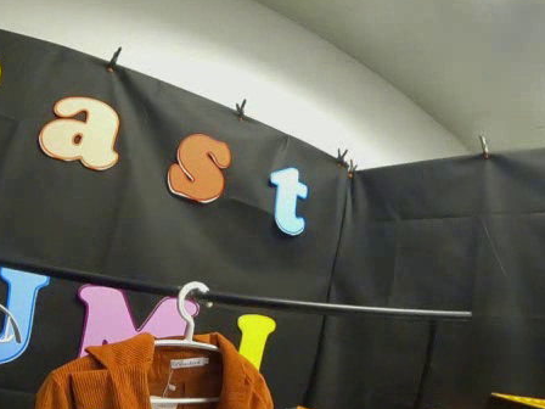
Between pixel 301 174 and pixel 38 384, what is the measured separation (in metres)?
1.18

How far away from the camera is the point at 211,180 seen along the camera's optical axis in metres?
1.21

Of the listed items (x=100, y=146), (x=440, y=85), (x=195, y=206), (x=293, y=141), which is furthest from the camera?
(x=440, y=85)

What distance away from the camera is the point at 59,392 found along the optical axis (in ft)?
1.13

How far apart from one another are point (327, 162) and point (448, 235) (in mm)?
626

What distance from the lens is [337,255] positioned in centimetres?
147.9

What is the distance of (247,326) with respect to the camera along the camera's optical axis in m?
1.17

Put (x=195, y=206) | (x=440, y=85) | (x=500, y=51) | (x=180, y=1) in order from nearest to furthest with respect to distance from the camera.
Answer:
(x=195, y=206) < (x=180, y=1) < (x=500, y=51) < (x=440, y=85)

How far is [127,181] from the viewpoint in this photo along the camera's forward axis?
1029 mm

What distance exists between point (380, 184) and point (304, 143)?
0.35m

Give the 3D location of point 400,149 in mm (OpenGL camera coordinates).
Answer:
(864, 422, -2483)

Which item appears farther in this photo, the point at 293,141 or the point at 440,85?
the point at 440,85

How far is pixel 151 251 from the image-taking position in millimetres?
1027

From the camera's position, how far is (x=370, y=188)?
1.49 meters

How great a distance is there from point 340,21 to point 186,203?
6.262 feet

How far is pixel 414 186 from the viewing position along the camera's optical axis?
126.3 centimetres

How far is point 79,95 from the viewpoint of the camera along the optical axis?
1.00m

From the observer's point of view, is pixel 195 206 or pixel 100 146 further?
pixel 195 206

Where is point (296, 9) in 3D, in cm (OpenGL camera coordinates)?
(21.0, 141.5, -221.4)

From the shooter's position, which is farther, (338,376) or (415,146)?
(415,146)

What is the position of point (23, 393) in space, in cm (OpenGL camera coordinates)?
(-58.7, -52.4, -69.7)

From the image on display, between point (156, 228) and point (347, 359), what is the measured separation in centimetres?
85.1

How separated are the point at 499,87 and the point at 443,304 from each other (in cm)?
229.9
